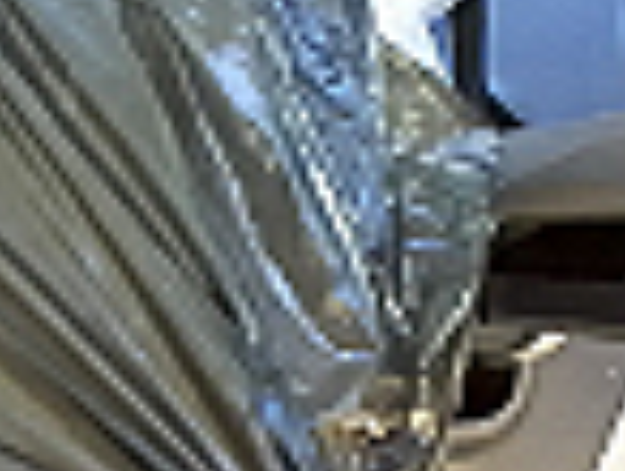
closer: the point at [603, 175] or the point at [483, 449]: The point at [603, 175]
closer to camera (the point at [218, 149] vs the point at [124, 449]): The point at [124, 449]
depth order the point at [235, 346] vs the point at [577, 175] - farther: The point at [577, 175]
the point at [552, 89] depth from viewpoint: 23.4 inches
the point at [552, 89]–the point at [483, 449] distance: 10.2 inches
